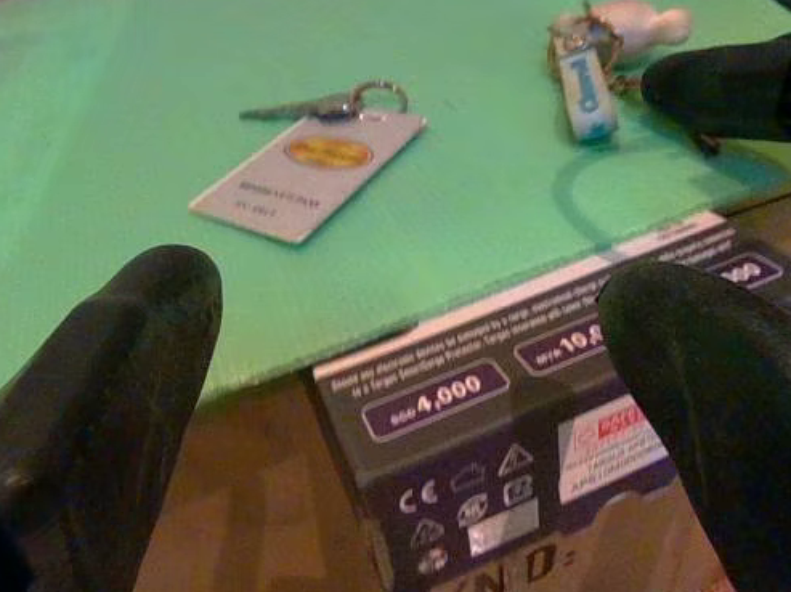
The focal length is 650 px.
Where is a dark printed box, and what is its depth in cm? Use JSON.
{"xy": [544, 438], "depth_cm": 15.6}
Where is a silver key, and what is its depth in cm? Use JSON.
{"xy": [320, 105], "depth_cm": 27.1}
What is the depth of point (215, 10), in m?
0.41
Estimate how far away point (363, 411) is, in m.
0.16
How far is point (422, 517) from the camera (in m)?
0.15
